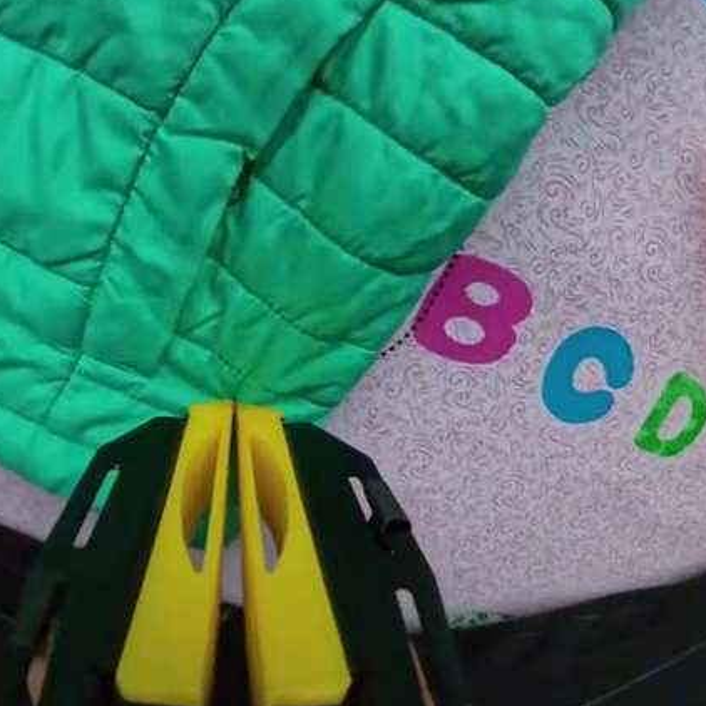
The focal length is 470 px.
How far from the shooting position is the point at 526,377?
15.6 cm

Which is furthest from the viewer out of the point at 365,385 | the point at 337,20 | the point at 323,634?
the point at 365,385

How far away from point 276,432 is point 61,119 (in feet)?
0.294

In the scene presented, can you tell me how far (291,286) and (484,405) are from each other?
0.276ft

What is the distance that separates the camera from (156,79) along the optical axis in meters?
0.088

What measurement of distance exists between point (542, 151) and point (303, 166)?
74 mm

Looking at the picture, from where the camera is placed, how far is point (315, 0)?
0.276 feet

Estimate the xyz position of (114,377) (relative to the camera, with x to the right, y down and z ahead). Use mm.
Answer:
(-63, 6, 113)

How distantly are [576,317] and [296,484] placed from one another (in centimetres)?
10.9

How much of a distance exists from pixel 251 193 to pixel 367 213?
2.6cm

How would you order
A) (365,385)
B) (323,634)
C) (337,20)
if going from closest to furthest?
(323,634) < (337,20) < (365,385)

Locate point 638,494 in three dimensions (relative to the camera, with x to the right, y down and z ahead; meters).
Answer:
(0.126, 0.056, 0.183)

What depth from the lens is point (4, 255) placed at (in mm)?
96

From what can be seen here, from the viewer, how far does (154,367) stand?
0.373 feet

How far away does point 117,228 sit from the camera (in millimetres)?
98

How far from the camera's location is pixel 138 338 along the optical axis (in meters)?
0.109

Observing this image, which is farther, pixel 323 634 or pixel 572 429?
pixel 572 429

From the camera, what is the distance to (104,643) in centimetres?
5.2

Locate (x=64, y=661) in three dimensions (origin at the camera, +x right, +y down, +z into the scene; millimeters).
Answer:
(-38, 43, 47)

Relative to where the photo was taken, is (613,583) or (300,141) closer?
(300,141)

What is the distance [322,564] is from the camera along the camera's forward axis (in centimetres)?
7.4

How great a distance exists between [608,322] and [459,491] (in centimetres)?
8.1

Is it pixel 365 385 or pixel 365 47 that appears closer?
pixel 365 47
